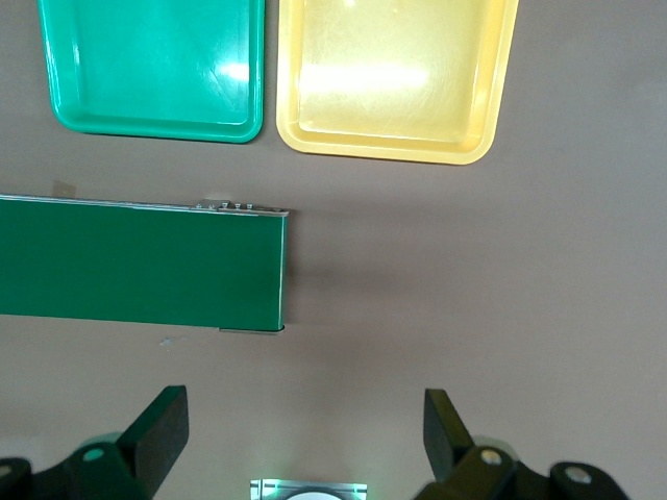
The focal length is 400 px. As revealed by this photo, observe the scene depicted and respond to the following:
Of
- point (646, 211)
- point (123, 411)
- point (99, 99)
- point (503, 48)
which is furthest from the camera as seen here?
point (123, 411)

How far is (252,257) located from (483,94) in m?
0.343

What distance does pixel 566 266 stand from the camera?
1.859ft

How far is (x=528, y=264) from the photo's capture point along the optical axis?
56.6 cm

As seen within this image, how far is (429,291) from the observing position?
57.8 centimetres

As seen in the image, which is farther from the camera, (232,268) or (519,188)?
(519,188)

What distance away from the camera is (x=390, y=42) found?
0.479 metres

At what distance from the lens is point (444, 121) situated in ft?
1.661

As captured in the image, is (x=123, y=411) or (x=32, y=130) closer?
(x=32, y=130)

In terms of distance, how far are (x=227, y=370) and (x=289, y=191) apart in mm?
293

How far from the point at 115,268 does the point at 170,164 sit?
14.9cm

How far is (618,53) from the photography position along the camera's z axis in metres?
0.486

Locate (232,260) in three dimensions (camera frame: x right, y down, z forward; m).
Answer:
(-0.125, 0.011, 0.490)

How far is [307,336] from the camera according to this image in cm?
59.9

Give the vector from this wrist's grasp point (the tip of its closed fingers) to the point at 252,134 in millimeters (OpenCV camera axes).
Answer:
(-91, -203, 328)

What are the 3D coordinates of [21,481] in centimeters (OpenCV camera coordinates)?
(-7.5, 5.5, 9.6)

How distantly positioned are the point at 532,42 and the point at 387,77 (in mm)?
178

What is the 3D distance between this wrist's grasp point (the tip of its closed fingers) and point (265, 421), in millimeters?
534

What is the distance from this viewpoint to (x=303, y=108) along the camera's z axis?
50.3 cm

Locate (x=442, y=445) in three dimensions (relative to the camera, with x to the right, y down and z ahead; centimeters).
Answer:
(3.2, 5.9, 12.2)

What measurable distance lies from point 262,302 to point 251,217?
0.109 metres

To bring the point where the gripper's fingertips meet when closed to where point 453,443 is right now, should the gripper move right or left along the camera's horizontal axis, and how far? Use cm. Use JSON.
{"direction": "right", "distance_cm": 4.4}

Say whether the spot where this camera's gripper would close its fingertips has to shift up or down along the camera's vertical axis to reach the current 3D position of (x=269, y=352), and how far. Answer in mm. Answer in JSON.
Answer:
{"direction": "down", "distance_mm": 92}

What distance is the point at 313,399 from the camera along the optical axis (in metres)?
0.631

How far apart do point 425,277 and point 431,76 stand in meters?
0.264

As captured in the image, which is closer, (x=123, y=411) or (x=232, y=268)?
(x=232, y=268)

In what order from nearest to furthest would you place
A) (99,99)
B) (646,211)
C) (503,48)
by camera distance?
(503,48)
(99,99)
(646,211)
